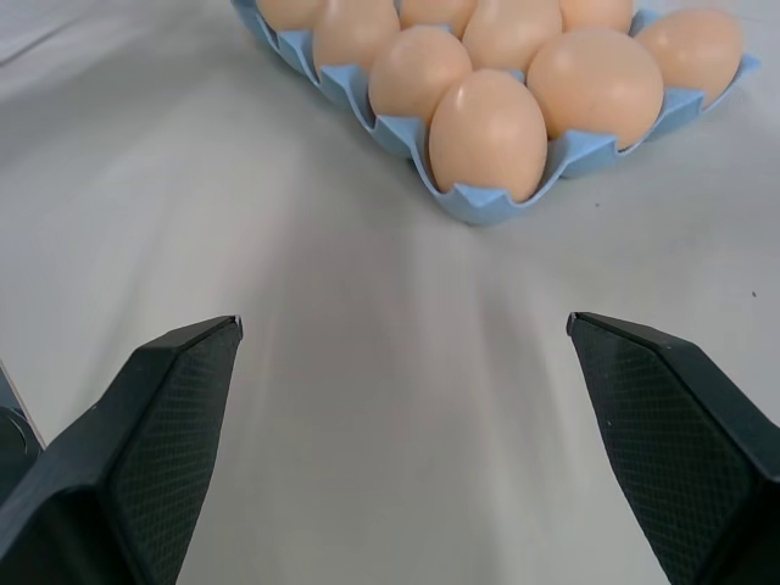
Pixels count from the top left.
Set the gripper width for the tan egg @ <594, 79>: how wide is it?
4.6 centimeters
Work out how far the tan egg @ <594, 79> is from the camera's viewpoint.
16.3 centimeters
